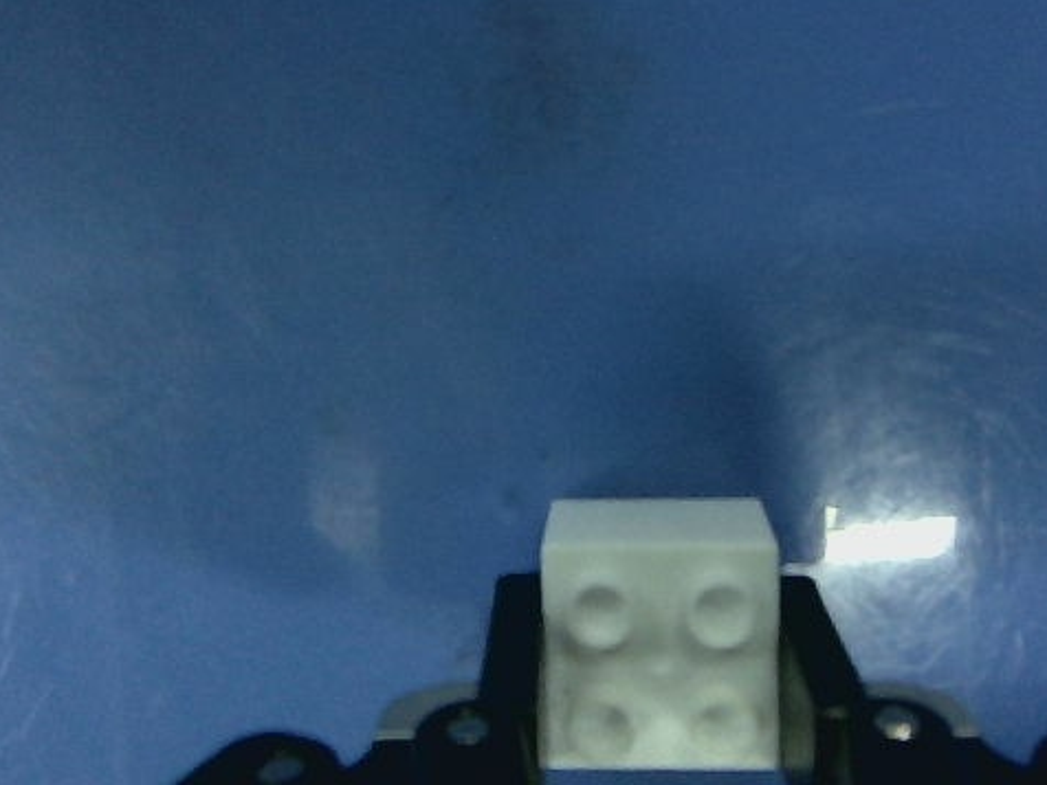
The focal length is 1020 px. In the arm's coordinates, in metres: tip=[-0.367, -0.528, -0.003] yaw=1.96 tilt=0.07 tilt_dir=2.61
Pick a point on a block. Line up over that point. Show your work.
Block: at (660, 610)
Spot straight below the gripper: (665, 627)
Gap right in the picture ≈ -0.004 m
Gap up in the picture ≈ 0.012 m
Picture right, in the arm's axes = (cos(yaw), sin(yaw)) = (cos(1.96), sin(1.96)) = (-0.379, 0.925)
Picture up, in the arm's axes = (-sin(yaw), cos(yaw)) = (-0.925, -0.379)
Move = gap right × picture right + gap up × picture up = -0.004 × (-0.379, 0.925) + 0.012 × (-0.925, -0.379) = (-0.010, -0.008) m
Goal = tip + move = (-0.367, -0.528) + (-0.010, -0.008) = (-0.377, -0.536) m
Distance to move = √((-0.010)² + (-0.008)²) = 0.013 m
Lined up before moving (within 0.02 m)? 0.013 < 0.02, so yes
